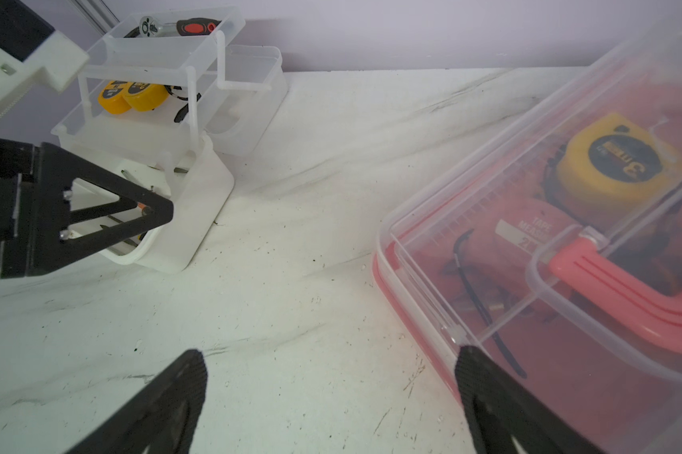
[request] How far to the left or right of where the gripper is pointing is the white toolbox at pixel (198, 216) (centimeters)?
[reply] Left by 16.0 centimeters.
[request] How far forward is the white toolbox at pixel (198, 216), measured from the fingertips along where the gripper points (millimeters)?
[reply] 224 millimeters.
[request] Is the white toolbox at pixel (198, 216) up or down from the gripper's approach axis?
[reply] Down.
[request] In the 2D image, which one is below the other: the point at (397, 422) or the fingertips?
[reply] The point at (397, 422).
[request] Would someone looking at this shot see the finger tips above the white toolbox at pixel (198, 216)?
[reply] No.
